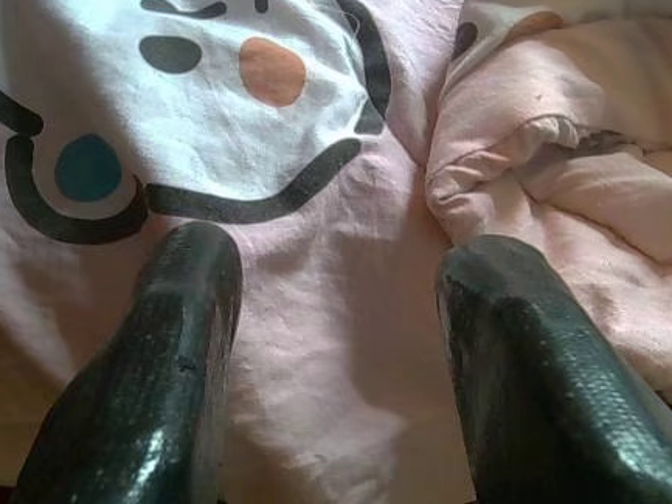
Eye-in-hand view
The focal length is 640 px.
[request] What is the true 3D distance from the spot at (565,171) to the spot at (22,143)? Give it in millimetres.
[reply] 194
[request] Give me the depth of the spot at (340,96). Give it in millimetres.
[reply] 240
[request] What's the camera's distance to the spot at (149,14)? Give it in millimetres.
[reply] 234
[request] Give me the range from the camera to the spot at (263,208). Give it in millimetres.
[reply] 213
